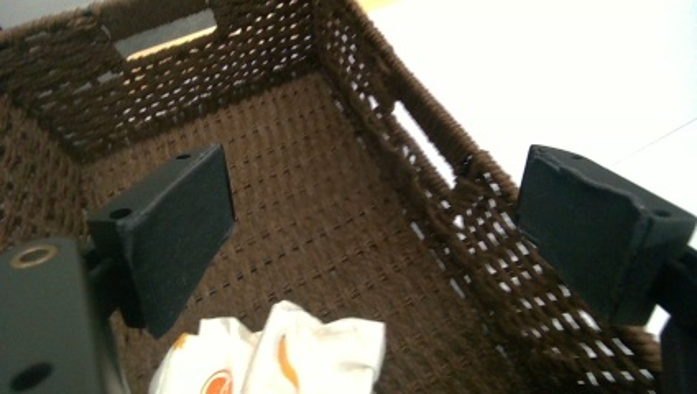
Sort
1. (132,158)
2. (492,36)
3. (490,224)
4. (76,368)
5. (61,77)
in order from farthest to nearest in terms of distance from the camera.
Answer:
1. (492,36)
2. (132,158)
3. (61,77)
4. (490,224)
5. (76,368)

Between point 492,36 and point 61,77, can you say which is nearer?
point 61,77

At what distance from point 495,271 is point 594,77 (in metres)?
0.292

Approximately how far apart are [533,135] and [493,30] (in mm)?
155

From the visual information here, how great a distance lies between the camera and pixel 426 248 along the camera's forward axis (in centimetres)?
27.8

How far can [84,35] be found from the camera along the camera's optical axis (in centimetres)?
26.0

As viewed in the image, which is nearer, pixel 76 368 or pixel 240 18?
pixel 76 368

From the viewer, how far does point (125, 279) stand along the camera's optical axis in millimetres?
66

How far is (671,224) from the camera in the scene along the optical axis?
61 mm

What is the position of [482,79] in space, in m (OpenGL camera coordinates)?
(0.143, 0.123, -0.373)

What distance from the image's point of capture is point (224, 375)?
0.729ft

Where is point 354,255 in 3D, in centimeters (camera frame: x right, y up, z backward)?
(0.6, -4.6, -27.7)

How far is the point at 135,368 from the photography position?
243 millimetres

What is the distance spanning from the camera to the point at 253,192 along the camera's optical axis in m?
0.305

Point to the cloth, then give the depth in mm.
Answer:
(280, 357), 203 mm

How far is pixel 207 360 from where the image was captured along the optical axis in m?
0.228

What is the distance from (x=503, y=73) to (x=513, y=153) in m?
0.106

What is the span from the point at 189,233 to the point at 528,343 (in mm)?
215
